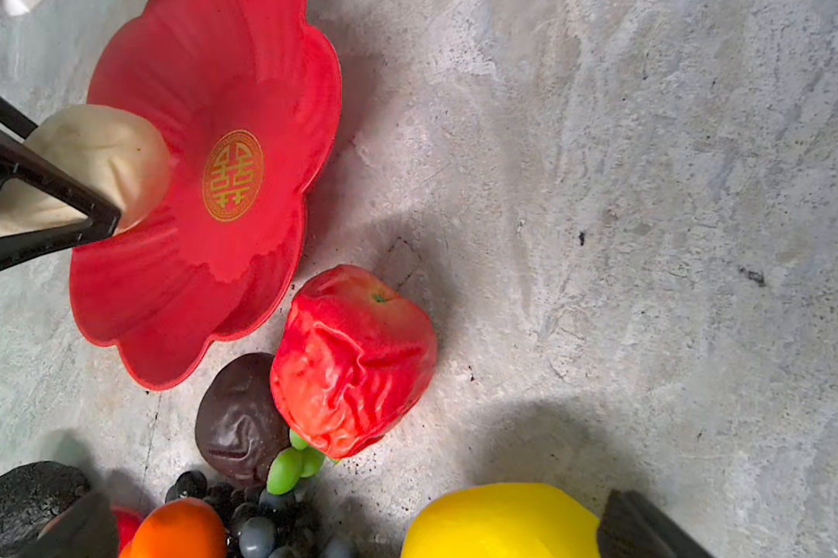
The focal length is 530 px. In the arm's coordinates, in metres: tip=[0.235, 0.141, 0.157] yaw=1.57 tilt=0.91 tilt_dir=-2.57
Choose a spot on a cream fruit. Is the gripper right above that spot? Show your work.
Cream fruit: pixel (98, 167)
Where the gripper would land: (562, 435)
Offset right in the picture ≈ -0.184 m
Offset up in the picture ≈ 0.116 m
Picture right, in the arm's axes = (cos(yaw), sin(yaw)) = (cos(1.57), sin(1.57)) = (0.001, 1.000)
Picture up, in the arm's axes = (-sin(yaw), cos(yaw)) = (-1.000, 0.001)
Move = offset right × picture right + offset up × picture up = -0.184 × (0.001, 1.000) + 0.116 × (-1.000, 0.001) = (-0.116, -0.184) m
Target = tip + move = (0.235, 0.141) + (-0.116, -0.184) = (0.119, -0.043) m
Length of the move = √((-0.116)² + (-0.184)²) = 0.218 m
Lined up (within 0.02 m)? 0.218 ≥ 0.02, so no
